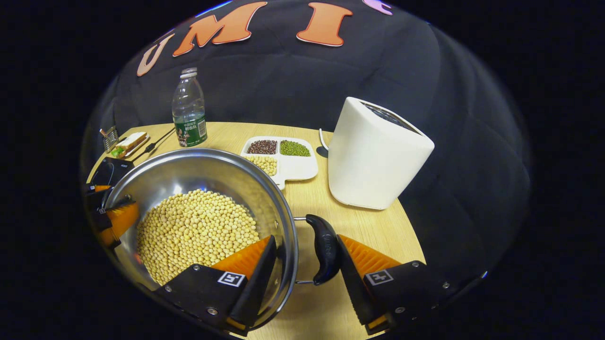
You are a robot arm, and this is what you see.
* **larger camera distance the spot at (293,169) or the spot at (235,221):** spot at (293,169)
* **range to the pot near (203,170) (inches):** 7.0
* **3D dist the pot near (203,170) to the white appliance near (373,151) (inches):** 8.9
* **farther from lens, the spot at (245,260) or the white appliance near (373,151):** white appliance near (373,151)
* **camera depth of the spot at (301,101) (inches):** 18.9
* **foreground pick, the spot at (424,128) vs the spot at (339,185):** spot at (339,185)
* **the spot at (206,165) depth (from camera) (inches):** 6.8
